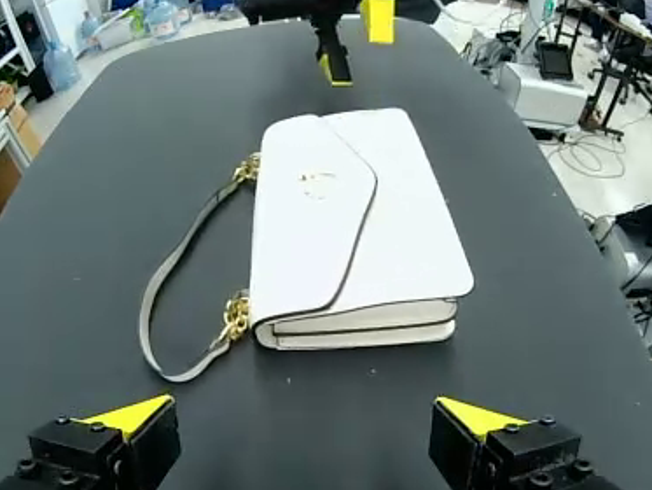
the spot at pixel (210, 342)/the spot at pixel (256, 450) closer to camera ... The spot at pixel (256, 450)
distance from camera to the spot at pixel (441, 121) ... 42.4 centimetres
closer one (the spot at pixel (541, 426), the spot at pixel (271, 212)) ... The spot at pixel (541, 426)
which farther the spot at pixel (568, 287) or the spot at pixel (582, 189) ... The spot at pixel (582, 189)
